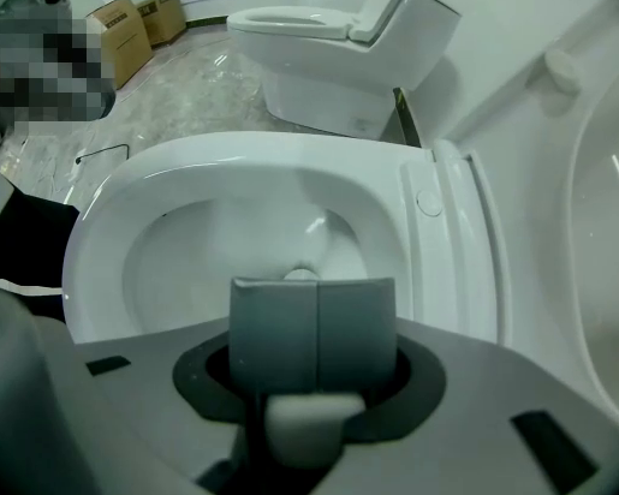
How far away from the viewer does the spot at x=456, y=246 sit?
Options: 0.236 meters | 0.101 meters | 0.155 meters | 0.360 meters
0.155 meters
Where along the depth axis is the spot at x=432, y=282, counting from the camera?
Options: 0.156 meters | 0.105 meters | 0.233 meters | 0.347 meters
0.156 meters
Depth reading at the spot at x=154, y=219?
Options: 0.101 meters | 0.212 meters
0.212 meters
